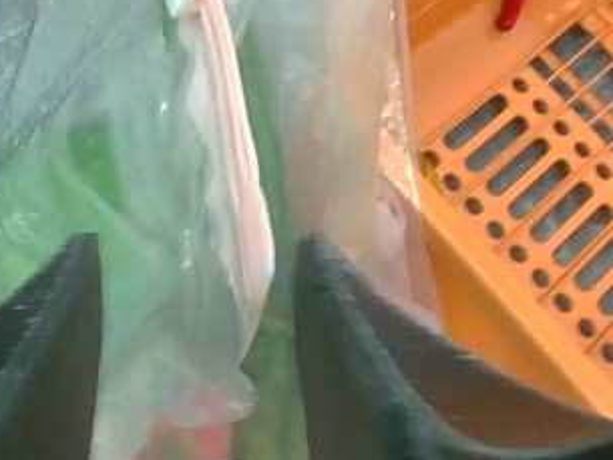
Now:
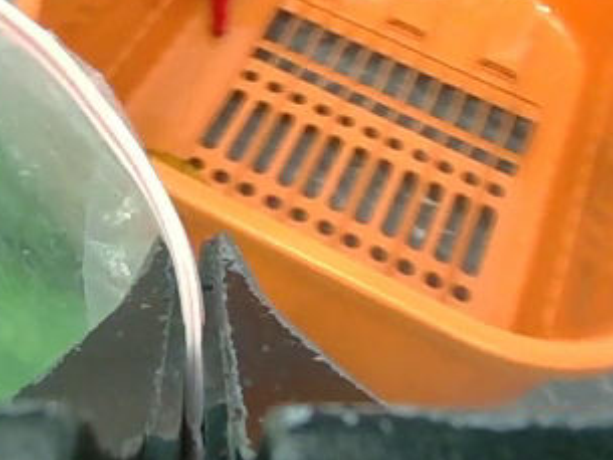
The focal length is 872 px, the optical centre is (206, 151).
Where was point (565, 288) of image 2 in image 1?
out of view
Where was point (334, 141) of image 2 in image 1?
[582, 188]
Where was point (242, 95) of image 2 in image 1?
[502, 102]
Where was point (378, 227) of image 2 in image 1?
[596, 300]
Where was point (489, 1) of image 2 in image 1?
out of view
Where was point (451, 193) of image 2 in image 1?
out of view
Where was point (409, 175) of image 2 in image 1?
out of view
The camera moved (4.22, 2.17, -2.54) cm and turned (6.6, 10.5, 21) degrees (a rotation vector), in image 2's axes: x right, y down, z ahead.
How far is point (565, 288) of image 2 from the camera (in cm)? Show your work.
Same point in image 1: out of view, so can't triangulate
Estimated depth: about 41.0 cm
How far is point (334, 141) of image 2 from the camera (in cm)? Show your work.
Same point in image 1: (582, 188)
Lens distortion: small
Without the rotation = (582, 188) rotated by (-6.6, -10.5, -21) degrees = (415, 180)
Parallax in x = 415 - 334 = 81 px
Pixels from centre = 415 - 206 = 209 px
Depth = (focal length * move right - pixels from centre * move ahead) / parallax = (872 * 4.22 - 209 * (-2.54)) / 81 = (3679.84 - (-530.86)) / 81 = 4210.7 / 81 = 52.0 cm
